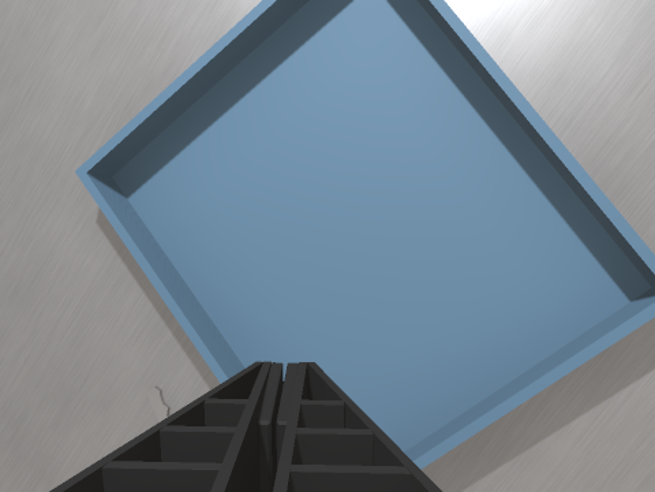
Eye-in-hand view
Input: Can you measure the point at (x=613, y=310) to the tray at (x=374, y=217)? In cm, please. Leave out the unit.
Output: 11.3
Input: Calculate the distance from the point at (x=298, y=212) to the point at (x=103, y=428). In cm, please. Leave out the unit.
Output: 16.3
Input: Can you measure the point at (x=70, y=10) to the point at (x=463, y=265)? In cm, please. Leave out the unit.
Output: 25.1
